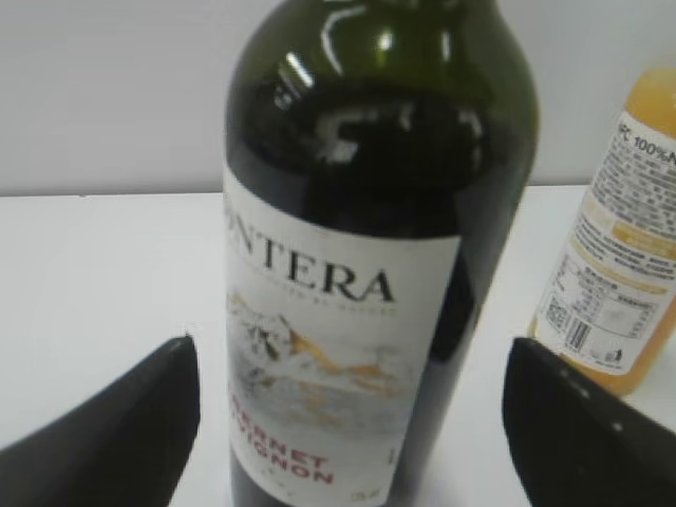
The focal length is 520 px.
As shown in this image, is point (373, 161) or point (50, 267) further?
point (50, 267)

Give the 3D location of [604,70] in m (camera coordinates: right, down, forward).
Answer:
(0.180, -0.115, 0.357)

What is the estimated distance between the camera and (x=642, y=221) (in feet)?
0.59

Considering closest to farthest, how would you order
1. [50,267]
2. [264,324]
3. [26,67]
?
[264,324] → [50,267] → [26,67]

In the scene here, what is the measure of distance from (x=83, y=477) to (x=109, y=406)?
0.65 inches

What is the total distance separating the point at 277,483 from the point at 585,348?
5.73 inches

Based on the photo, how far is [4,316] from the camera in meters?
0.22

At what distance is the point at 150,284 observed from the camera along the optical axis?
0.25 m

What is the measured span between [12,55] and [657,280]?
1.070ft

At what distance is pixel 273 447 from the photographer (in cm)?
11.4

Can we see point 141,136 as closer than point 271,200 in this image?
No

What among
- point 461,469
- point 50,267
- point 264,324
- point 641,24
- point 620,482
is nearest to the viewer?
point 620,482

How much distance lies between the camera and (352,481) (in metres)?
0.12

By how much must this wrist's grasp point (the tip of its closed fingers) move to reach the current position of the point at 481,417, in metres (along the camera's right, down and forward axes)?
(0.052, 0.037, 0.082)

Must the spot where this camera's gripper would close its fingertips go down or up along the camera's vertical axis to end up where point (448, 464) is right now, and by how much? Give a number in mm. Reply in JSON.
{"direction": "down", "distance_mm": 47}

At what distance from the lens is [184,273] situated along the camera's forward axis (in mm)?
256

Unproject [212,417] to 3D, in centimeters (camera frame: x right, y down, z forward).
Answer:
(-4.7, 6.5, 19.0)

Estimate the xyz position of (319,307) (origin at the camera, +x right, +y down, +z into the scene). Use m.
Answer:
(-0.004, 0.012, 0.089)

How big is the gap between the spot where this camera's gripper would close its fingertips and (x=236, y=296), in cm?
3.6

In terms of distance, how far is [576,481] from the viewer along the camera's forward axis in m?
0.09

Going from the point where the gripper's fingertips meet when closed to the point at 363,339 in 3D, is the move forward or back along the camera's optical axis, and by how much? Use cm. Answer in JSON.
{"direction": "back", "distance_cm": 2.9}

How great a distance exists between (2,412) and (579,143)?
0.38 m

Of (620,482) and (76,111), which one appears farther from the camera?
(76,111)

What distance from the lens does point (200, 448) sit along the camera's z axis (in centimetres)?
17.9

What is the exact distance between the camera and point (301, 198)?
7.9 centimetres

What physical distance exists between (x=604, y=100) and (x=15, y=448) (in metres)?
0.40

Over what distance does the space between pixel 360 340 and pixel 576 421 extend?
0.04 m
